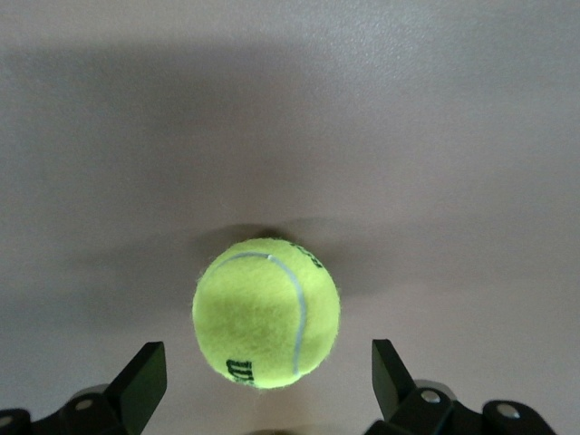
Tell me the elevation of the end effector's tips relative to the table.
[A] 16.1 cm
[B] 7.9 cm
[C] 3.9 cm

C

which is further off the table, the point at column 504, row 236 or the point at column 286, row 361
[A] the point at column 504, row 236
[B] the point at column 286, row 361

B

